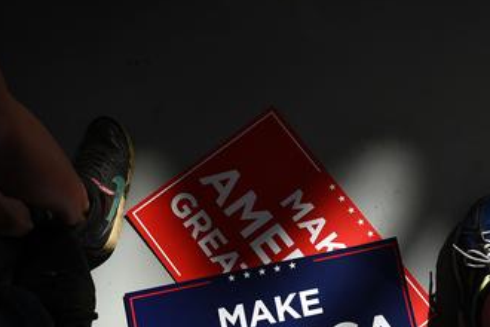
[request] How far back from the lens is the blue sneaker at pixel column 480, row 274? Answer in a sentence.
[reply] The range from the camera to the blue sneaker at pixel column 480, row 274 is 1.35 m.
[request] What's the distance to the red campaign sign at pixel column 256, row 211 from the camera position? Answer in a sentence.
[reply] The red campaign sign at pixel column 256, row 211 sits 1.43 m from the camera.
